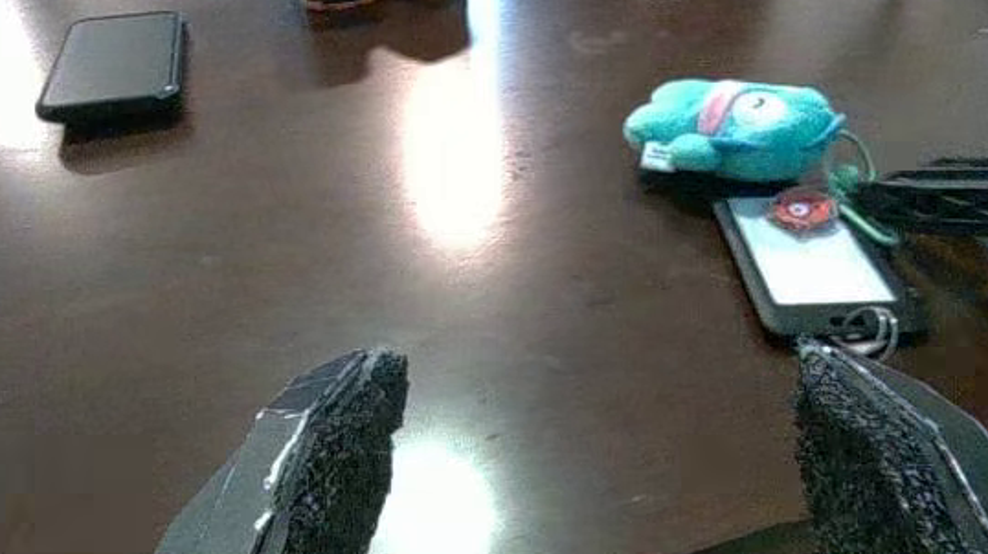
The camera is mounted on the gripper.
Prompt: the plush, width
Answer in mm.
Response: 47 mm.

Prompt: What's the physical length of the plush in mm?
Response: 97 mm.

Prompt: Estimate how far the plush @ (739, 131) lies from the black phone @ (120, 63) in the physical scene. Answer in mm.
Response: 366 mm.

